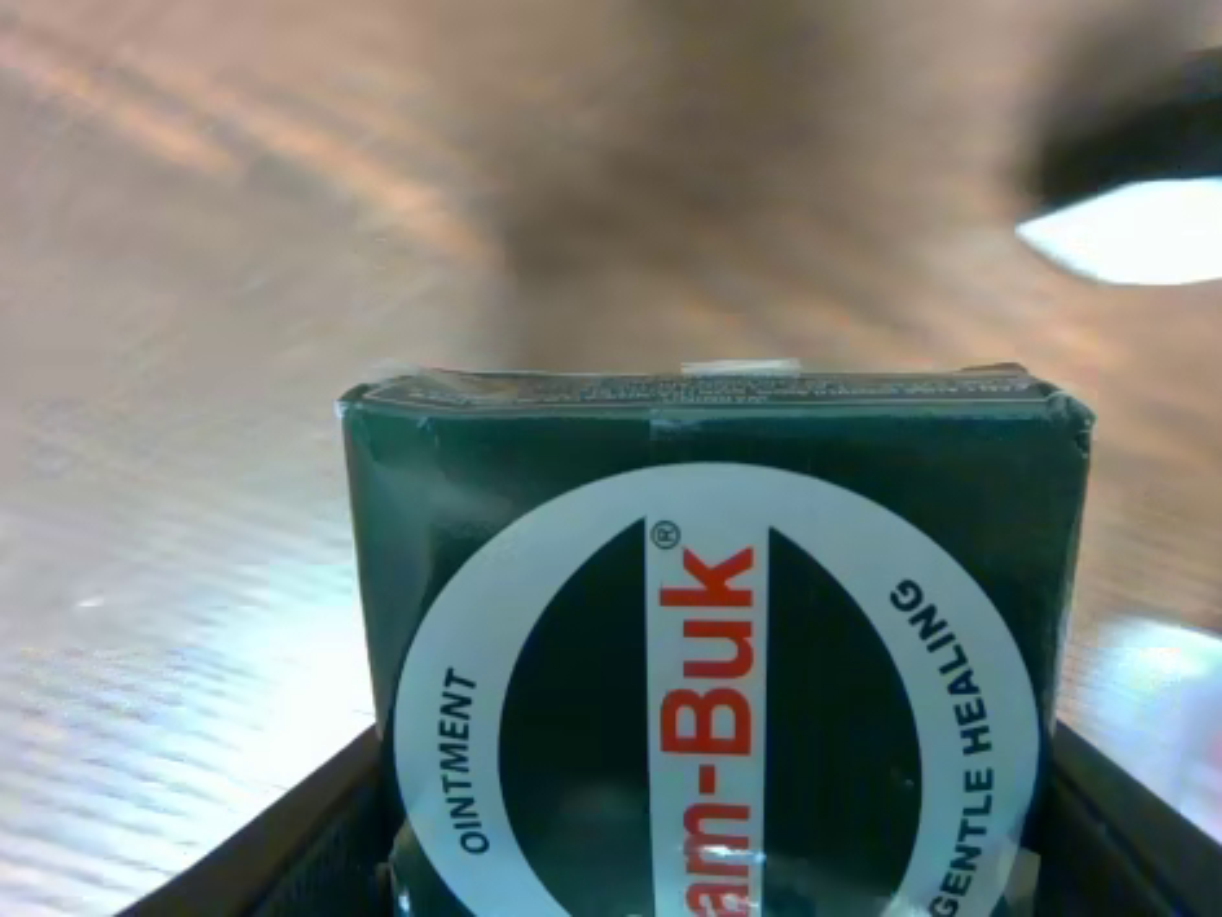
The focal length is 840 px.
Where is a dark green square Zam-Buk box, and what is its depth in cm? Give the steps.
Pixel: (715, 576)
Edges: (368, 647), (1059, 641)
Size in pixels = sqrt((1059 - 368)^2 + (647 - 641)^2) = 691 px
Physical size: about 5.8 cm
Depth = focal length * physical size / size in pixels = 840 * 5.8 / 691 = 7.1 cm
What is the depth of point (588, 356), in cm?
20.8
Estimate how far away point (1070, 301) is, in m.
0.23
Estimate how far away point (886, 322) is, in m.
0.22
